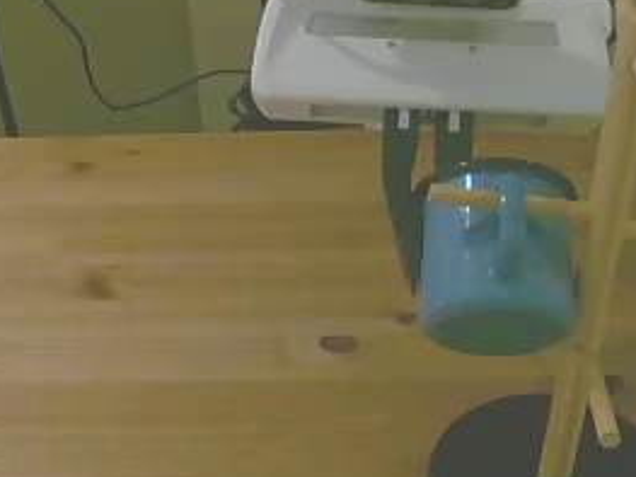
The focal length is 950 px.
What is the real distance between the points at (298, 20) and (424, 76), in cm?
7.8
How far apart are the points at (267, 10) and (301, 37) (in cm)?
2.4
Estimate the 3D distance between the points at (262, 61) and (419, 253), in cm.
13.7
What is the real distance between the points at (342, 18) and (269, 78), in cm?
5.5
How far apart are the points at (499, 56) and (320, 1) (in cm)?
10.5
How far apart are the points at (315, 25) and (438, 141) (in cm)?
9.6
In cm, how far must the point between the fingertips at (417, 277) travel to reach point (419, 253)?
1.5
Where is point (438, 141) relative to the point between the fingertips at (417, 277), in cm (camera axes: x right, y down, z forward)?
1.3, -7.3, 1.1
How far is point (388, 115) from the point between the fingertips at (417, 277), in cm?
9.0
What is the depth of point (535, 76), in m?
0.518
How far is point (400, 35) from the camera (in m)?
0.530
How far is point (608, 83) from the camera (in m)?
0.515
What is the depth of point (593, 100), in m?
0.513
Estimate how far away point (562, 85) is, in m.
0.515
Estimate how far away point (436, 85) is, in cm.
51.9
